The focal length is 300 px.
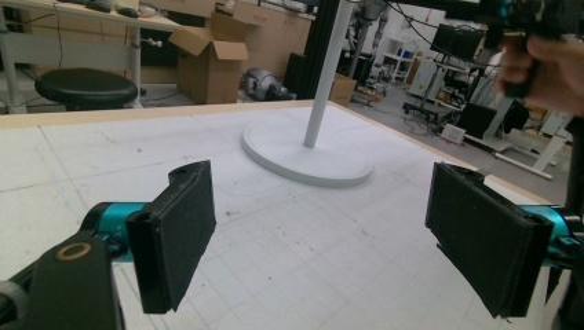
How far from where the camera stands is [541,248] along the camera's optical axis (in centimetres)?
6.3

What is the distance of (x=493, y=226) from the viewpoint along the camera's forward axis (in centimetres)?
7.2

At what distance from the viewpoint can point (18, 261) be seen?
0.673 feet

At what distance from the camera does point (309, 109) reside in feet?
2.298

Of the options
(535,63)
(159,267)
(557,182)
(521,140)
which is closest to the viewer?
(159,267)

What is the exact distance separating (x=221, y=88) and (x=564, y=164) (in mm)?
3629

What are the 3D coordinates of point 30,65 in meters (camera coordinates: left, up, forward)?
(1.497, 0.572, 1.701)

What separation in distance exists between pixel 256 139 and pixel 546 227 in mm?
402

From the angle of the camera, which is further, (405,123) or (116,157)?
(405,123)

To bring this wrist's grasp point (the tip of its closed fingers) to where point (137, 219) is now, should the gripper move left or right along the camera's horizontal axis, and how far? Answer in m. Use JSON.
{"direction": "left", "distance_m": 0.043}

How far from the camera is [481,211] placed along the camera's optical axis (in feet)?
0.250

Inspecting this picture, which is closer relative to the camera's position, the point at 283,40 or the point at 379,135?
the point at 379,135

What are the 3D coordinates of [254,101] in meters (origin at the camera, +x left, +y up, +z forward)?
(0.335, 0.563, 2.634)

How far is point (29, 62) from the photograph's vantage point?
1589 millimetres

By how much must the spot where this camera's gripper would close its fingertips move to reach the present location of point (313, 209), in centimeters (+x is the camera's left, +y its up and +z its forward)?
(-1.5, -4.4, 22.7)

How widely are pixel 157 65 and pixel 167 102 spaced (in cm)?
40.9

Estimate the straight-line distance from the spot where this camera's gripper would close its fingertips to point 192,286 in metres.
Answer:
0.158

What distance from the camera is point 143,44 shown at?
230.7 cm

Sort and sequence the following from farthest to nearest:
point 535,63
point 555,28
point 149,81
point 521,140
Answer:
point 521,140, point 149,81, point 535,63, point 555,28

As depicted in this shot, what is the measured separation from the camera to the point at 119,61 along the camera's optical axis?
5.890ft

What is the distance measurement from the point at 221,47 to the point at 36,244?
6.752 feet

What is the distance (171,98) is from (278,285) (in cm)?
241.3

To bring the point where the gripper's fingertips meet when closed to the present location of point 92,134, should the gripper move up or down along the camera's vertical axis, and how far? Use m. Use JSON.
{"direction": "up", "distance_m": 0.047}

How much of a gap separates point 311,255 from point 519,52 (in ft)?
1.075

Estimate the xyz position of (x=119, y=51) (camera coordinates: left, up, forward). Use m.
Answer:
(1.031, 0.677, 1.769)

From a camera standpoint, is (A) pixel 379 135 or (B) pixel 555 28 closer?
(B) pixel 555 28

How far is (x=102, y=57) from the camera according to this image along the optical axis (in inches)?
68.54
